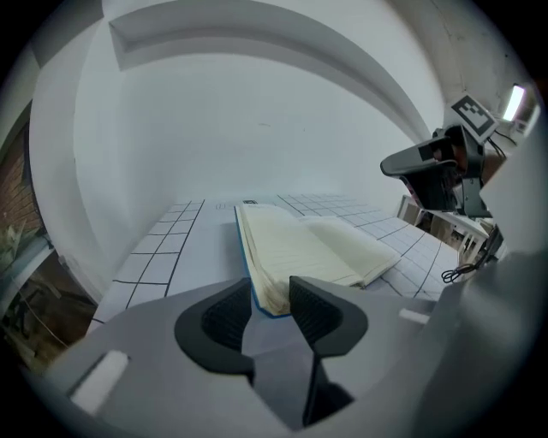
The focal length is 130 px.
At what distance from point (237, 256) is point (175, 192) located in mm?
393

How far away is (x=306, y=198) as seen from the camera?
0.523 meters

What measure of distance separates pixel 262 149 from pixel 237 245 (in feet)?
1.244

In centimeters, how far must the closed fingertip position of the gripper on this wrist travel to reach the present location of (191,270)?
14.4

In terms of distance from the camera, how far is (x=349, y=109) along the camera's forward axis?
474 millimetres

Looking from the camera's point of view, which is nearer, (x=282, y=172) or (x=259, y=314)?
(x=259, y=314)

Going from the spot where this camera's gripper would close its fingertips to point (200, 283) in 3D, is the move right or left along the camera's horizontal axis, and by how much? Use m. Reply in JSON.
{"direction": "left", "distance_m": 0.106}

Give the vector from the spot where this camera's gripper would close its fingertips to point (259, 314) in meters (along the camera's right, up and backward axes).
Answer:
(-0.023, -0.053, -0.012)

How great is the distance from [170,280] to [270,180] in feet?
1.512

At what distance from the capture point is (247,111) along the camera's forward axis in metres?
0.373

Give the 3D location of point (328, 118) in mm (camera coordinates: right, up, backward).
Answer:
(245, 446, -469)

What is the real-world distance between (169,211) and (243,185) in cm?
27.9

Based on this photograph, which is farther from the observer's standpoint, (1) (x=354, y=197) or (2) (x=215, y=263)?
(1) (x=354, y=197)

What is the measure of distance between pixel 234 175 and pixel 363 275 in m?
0.476

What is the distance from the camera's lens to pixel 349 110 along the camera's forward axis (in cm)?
47.6

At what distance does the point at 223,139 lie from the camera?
391 millimetres

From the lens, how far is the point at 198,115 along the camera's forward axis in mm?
325

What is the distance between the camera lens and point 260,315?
0.397 feet

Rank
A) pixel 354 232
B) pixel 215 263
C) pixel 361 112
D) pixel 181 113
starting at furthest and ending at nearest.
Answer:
pixel 361 112, pixel 181 113, pixel 354 232, pixel 215 263

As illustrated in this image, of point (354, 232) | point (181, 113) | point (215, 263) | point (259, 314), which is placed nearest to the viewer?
point (259, 314)

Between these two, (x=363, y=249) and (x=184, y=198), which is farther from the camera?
(x=184, y=198)

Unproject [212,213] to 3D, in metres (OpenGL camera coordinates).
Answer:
(-0.174, 0.013, -0.350)

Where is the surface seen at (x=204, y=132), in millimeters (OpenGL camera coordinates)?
(-234, 290, -359)

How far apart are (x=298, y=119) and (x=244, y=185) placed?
345 millimetres

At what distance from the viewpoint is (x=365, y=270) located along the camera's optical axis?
0.534 ft

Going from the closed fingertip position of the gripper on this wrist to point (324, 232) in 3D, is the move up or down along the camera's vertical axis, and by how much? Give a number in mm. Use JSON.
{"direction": "up", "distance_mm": 24}

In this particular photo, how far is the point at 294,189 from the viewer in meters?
0.571
